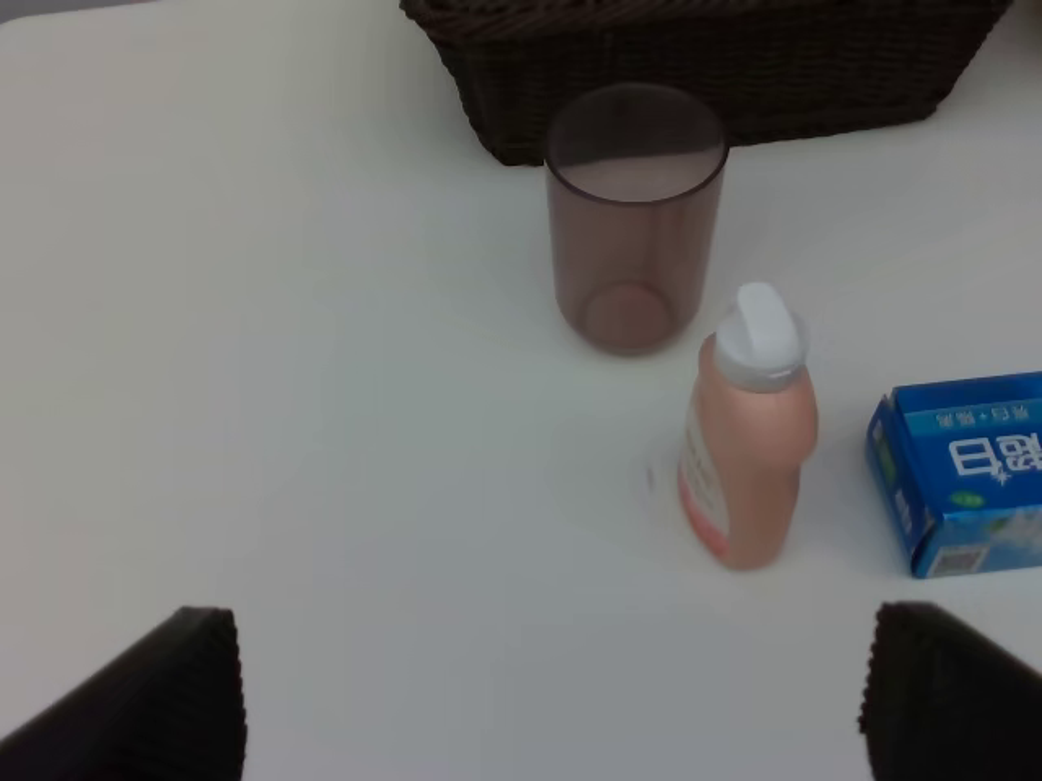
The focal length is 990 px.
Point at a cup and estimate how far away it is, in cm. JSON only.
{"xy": [637, 212], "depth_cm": 36.3}
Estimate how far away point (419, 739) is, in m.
0.353
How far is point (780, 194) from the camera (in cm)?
50.8
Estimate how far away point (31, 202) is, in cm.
51.6
